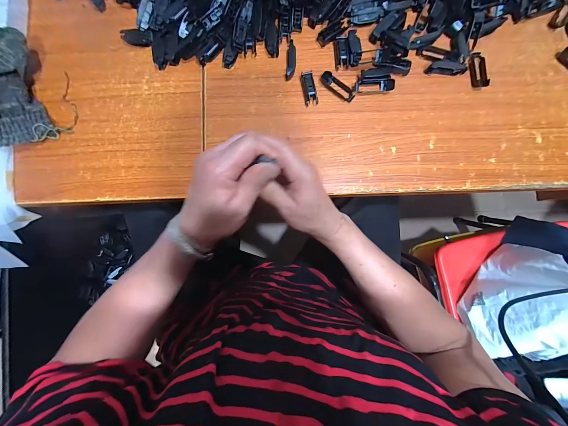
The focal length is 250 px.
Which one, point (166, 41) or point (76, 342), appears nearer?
point (76, 342)

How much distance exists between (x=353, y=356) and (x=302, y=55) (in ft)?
1.321

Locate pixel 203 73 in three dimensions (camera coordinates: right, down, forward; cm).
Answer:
(-12.1, -20.9, 36.9)

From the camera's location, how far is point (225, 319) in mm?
271

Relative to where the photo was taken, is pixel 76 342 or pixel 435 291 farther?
pixel 435 291

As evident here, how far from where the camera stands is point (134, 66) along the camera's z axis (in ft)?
1.218

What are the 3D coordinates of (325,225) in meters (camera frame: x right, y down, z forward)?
(0.048, 0.015, 0.285)

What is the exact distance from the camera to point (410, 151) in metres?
0.361

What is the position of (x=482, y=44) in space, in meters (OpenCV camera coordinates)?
(0.302, -0.257, 0.375)

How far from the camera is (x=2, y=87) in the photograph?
32.4cm

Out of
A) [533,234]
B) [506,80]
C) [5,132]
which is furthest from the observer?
[533,234]

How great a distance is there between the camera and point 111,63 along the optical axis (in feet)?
1.218

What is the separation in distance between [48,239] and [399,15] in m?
0.956

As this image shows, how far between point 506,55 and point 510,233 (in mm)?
369

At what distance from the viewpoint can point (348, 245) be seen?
0.294 m

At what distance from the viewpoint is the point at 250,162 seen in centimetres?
23.2

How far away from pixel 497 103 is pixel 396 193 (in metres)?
0.204

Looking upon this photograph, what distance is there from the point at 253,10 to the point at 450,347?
1.668 feet

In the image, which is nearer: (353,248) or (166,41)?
(353,248)

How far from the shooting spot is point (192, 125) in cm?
36.4

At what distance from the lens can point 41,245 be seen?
2.187ft

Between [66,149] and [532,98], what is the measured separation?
698 mm

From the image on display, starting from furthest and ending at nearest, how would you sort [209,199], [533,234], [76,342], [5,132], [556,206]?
[556,206], [533,234], [5,132], [76,342], [209,199]
